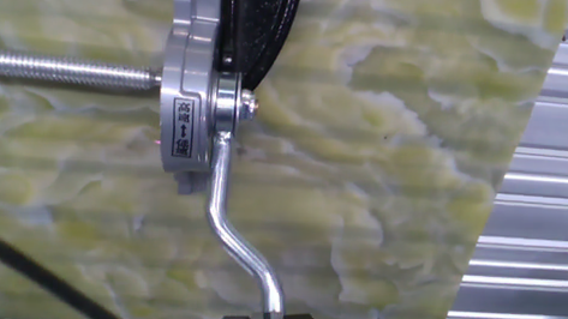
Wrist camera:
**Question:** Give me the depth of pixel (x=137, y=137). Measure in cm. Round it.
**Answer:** Pixel (x=137, y=137) sits 35 centimeters from the camera.

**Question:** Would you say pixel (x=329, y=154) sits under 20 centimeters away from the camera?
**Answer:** nope

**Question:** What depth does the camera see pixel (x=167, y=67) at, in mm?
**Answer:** In camera coordinates, pixel (x=167, y=67) has a depth of 244 millimeters.

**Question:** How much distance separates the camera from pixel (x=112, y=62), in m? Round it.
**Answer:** Pixel (x=112, y=62) has a depth from the camera of 0.31 meters.

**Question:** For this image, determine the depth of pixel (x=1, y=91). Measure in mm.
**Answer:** From the lens, pixel (x=1, y=91) is about 324 millimeters away.

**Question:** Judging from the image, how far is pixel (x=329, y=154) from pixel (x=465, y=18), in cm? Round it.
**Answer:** A straight line from pixel (x=329, y=154) to pixel (x=465, y=18) would be 12 centimeters long.

